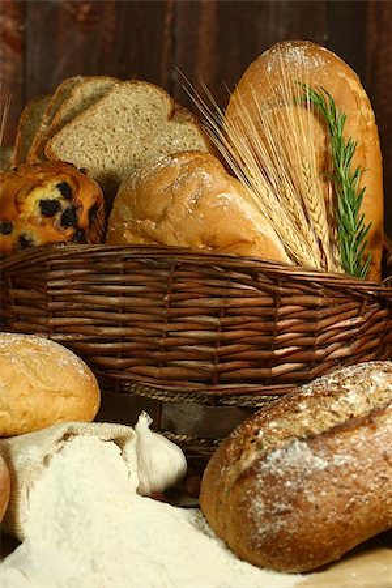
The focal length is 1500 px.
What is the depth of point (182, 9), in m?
1.480
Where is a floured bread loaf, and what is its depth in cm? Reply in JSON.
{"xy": [191, 209], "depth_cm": 108.8}
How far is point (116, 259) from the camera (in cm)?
107.3
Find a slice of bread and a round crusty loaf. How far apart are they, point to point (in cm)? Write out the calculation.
Slice of bread: pixel (127, 133), depth ≈ 122.3 cm
Round crusty loaf: pixel (345, 101), depth ≈ 117.9 cm
Difference in the image plane ≈ 17.5 cm
Depth difference = 122.3 - 117.9 = 4.4 cm
Distance = √(difference in the image plane² + depth difference²) = √(17.5² + 4.4²) = 18.0 cm
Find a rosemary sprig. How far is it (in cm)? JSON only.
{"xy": [344, 186], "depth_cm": 113.4}
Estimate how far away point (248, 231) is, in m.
1.089
